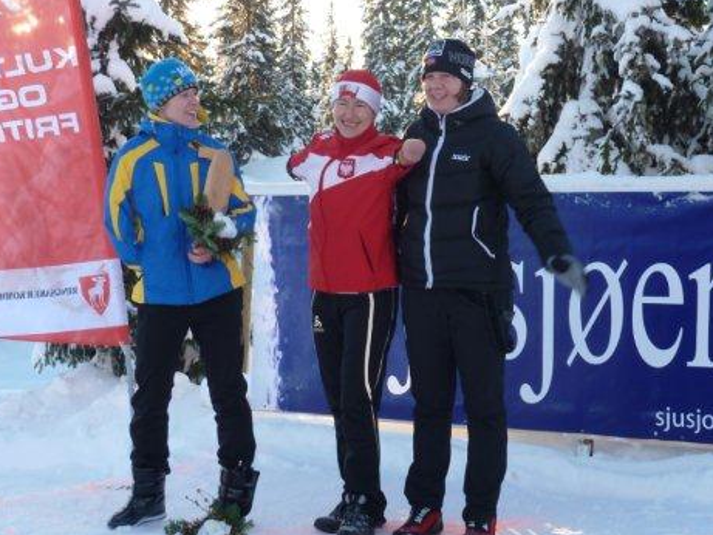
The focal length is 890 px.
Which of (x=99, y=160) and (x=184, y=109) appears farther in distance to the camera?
(x=99, y=160)

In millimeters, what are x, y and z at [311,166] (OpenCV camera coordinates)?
(-196, -441, 3883)

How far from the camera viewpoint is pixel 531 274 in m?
5.02

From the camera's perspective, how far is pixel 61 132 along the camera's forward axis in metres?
5.22

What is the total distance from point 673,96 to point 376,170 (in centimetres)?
641

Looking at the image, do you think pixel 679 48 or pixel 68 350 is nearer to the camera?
pixel 68 350

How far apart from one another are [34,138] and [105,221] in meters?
1.65

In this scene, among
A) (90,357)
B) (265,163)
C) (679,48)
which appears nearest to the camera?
(90,357)

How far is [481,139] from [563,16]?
6.65m

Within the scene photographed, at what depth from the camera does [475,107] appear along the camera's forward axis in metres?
3.69

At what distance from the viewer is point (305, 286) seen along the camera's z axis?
5.52 metres

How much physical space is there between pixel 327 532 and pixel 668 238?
7.77 ft

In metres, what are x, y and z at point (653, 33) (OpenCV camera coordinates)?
(2.95, -2.33, 8.94)

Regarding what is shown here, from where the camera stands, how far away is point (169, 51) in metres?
7.58

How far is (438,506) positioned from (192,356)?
3.53 m

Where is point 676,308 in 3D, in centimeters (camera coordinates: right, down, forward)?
(167, 21, 470)

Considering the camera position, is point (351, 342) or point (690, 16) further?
point (690, 16)

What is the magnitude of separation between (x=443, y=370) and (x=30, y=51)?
126 inches

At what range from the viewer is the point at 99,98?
23.0ft

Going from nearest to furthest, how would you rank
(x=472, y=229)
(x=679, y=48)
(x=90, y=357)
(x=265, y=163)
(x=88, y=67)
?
(x=472, y=229), (x=88, y=67), (x=90, y=357), (x=679, y=48), (x=265, y=163)

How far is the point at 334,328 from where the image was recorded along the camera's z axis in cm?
391

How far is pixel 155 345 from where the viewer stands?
3.93m

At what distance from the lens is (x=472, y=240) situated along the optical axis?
3.64 meters
